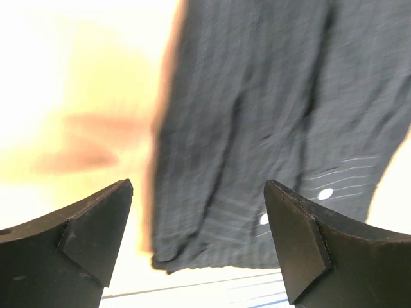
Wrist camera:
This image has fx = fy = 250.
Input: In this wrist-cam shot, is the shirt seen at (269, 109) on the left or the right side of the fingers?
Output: Right.
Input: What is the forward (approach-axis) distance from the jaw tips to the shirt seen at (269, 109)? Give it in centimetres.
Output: 5.9 cm.
